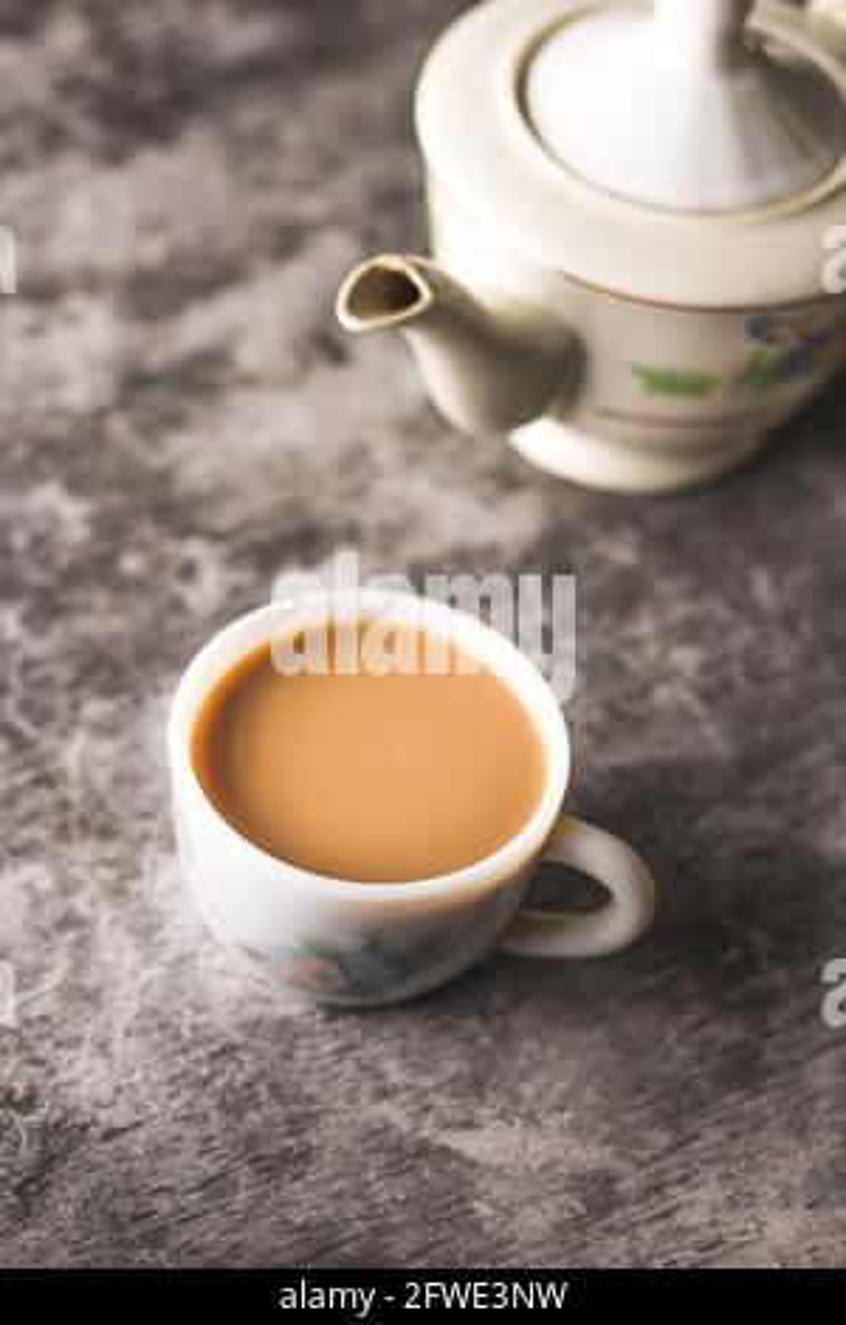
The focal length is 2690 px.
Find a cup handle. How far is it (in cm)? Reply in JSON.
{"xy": [587, 923], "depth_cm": 58.0}
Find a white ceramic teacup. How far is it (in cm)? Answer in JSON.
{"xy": [401, 911], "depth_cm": 53.1}
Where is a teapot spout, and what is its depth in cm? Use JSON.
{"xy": [461, 342], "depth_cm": 61.1}
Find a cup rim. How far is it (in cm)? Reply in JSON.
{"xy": [399, 613], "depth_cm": 57.7}
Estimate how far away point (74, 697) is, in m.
0.629
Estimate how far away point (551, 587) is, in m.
0.662
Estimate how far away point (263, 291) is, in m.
0.725
